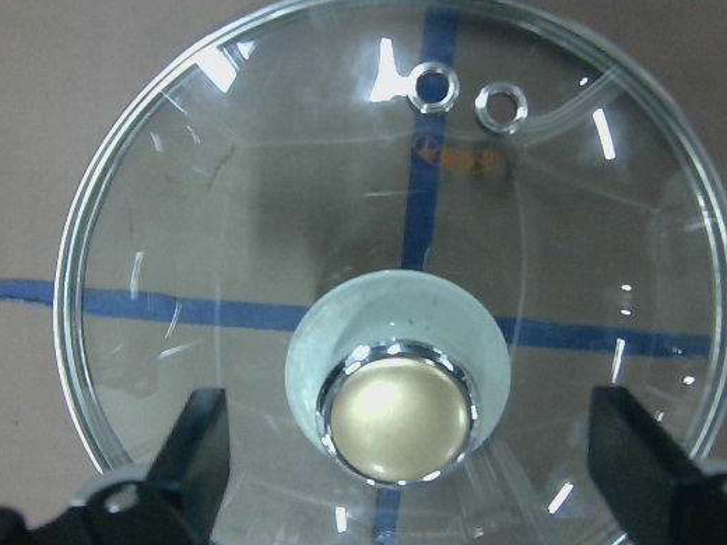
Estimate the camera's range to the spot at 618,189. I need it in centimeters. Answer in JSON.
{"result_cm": 23}
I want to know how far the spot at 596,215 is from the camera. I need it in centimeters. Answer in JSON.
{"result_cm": 23}
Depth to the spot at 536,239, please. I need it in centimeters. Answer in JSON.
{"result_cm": 23}
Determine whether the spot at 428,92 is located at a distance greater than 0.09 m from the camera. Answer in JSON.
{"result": true}
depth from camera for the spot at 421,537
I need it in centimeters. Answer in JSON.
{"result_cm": 26}
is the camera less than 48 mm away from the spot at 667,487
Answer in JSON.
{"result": false}
